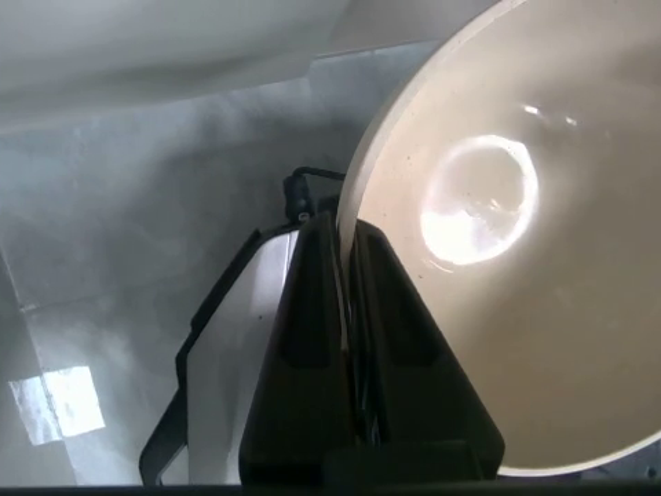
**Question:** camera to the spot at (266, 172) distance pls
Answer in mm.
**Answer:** I'd estimate 641 mm.

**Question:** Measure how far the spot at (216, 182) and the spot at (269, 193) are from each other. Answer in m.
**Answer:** Estimated: 0.076 m.

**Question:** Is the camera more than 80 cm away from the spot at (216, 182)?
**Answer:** no

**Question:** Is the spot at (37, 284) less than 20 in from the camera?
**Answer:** no

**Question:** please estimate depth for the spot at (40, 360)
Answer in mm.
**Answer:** It's 626 mm away.

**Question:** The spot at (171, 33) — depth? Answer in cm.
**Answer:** Close to 29.4 cm.

